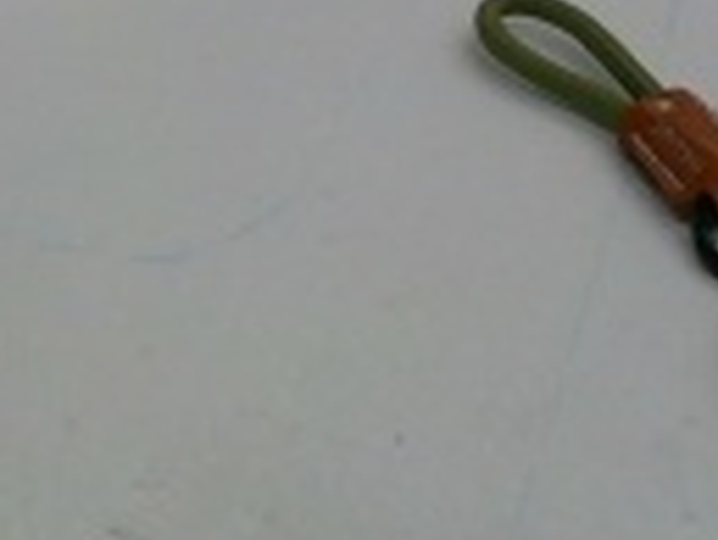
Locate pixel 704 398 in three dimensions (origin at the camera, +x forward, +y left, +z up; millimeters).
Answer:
(233, -65, -24)

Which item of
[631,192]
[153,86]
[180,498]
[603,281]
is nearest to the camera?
[180,498]

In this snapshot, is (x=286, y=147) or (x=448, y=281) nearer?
(x=448, y=281)

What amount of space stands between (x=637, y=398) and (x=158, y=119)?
143 mm

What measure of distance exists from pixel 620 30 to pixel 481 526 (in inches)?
6.72

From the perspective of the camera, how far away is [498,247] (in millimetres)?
267

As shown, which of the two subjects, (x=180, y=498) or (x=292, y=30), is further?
(x=292, y=30)

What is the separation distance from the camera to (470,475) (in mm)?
221

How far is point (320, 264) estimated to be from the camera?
265 mm

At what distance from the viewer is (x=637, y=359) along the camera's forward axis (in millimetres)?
241

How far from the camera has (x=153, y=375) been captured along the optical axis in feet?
0.794

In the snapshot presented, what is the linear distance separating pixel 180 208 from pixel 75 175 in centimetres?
3.1

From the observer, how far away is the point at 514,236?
0.270m

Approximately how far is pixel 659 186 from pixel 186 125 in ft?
0.387

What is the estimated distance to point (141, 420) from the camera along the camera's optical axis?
233 millimetres

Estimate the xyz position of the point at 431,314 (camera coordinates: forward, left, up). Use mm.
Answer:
(252, -15, -9)

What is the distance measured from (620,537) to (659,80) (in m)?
0.143

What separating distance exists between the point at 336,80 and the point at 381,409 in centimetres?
11.5

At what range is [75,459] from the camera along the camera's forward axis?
227 millimetres

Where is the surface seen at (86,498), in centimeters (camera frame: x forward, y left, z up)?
(22.0, 4.9, -4.1)

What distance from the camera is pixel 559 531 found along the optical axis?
212 mm

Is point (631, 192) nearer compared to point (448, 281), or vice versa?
point (448, 281)

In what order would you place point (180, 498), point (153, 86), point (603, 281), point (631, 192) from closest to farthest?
point (180, 498) → point (603, 281) → point (631, 192) → point (153, 86)
